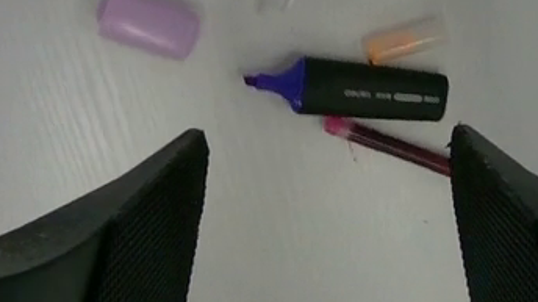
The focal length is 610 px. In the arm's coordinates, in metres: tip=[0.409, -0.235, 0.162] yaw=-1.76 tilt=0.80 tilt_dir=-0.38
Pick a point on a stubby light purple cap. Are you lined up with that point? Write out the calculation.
Stubby light purple cap: pixel (150, 21)
Where the gripper would land if lowered straight down: (270, 74)
Error right in the image ≈ -0.052 m
Error up in the image ≈ 0.025 m
Image right, in the arm's axes = (cos(yaw), sin(yaw)) = (cos(-1.76), sin(-1.76)) = (-0.188, -0.982)
Image up, in the arm's axes = (-sin(yaw), cos(yaw)) = (0.982, -0.188)
Move = error right · image right + error up · image up = -0.052 · (-0.188, -0.982) + 0.025 · (0.982, -0.188) = (0.034, 0.046) m
Goal = tip + move = (0.409, -0.235) + (0.034, 0.046) = (0.443, -0.189) m
Distance to move = √(0.034² + 0.046²) = 0.057 m
Lined up (within 0.02 m)? 0.057 ≥ 0.02, so no
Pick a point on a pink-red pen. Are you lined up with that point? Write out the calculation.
Pink-red pen: pixel (347, 130)
Where the gripper would land if lowered straight down: (270, 74)
Error right in the image ≈ 0.038 m
Error up in the image ≈ -0.029 m
Image right, in the arm's axes = (cos(yaw), sin(yaw)) = (cos(-1.76), sin(-1.76)) = (-0.188, -0.982)
Image up, in the arm's axes = (-sin(yaw), cos(yaw)) = (0.982, -0.188)
Move = error right · image right + error up · image up = 0.038 · (-0.188, -0.982) + (-0.029) · (0.982, -0.188) = (-0.036, -0.032) m
Goal = tip + move = (0.409, -0.235) + (-0.036, -0.032) = (0.373, -0.267) m
Distance to move = √((-0.036)² + (-0.032)²) = 0.048 m
Lined up (within 0.02 m)? 0.048 ≥ 0.02, so no
